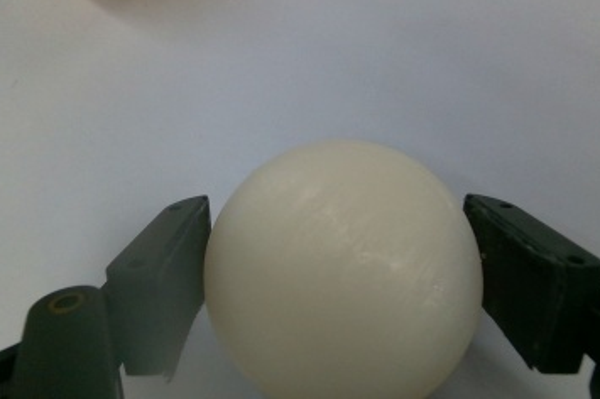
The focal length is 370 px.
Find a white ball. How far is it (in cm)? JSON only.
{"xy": [342, 264], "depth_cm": 6.7}
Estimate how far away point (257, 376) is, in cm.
7.1
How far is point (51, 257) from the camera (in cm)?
12.8
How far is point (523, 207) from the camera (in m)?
0.116
